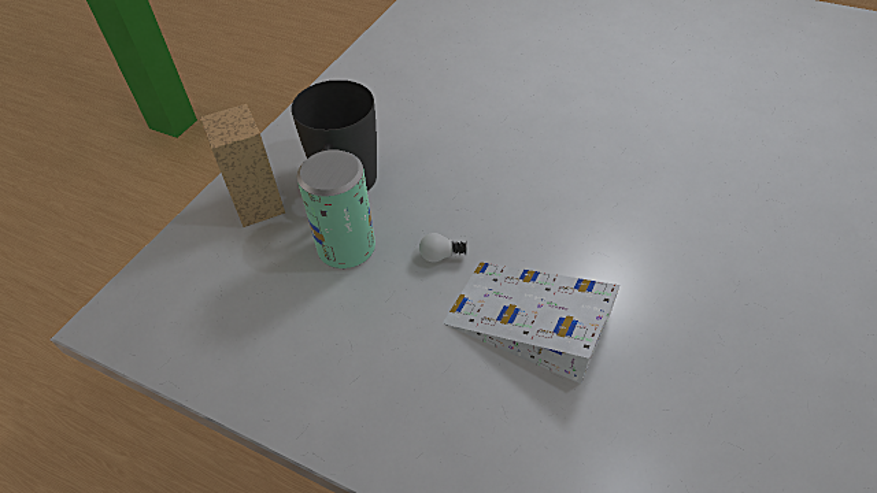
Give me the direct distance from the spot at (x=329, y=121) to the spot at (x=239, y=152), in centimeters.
14 cm

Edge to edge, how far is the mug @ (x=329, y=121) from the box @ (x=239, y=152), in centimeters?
4 cm

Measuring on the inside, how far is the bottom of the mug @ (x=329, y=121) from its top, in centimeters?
11 cm

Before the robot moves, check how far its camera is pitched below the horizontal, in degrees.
50°

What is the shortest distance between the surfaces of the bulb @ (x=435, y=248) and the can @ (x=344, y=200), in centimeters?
5 cm

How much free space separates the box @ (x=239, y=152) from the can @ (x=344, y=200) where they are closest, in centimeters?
6 cm

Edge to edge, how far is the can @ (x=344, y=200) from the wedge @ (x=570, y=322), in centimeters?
11 cm

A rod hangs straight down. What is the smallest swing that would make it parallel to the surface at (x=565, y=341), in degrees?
72°

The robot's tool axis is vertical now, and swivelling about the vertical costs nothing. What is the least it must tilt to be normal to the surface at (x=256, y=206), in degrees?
90°

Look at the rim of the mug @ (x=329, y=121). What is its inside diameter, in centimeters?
9 cm

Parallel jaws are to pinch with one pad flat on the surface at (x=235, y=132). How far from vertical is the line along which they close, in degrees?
0°

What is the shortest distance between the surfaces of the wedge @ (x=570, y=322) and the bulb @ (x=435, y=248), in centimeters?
2 cm

